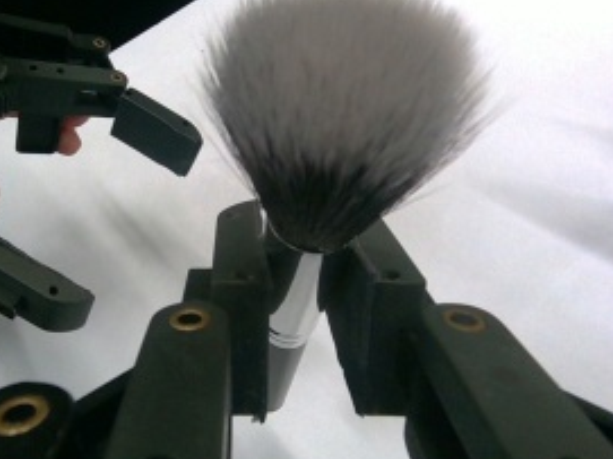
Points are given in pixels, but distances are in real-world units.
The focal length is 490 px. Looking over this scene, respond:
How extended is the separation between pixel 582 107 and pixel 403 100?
0.253m

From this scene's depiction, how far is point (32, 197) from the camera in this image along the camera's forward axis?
34.2 centimetres

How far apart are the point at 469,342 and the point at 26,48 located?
0.209 metres

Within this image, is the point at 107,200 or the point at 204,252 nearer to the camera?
the point at 204,252

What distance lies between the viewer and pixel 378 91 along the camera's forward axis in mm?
68

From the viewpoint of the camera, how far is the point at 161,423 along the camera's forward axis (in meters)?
0.051

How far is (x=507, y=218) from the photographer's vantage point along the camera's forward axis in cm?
24.5

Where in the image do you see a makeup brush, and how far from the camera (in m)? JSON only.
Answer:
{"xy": [347, 109], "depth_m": 0.068}

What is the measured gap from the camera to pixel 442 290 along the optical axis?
0.752 ft

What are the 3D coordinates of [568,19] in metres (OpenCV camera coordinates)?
(0.164, -0.133, 0.328)

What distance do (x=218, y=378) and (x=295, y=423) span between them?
0.525ft

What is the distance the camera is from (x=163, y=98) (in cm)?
38.1

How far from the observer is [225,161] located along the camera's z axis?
0.318 m

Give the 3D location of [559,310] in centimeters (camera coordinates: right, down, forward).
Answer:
(10.2, 3.3, 21.3)

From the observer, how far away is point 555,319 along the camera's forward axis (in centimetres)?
21.1

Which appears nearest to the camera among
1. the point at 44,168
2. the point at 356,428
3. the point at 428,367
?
the point at 428,367

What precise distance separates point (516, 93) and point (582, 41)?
0.057 metres

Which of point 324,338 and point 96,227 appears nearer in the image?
point 324,338
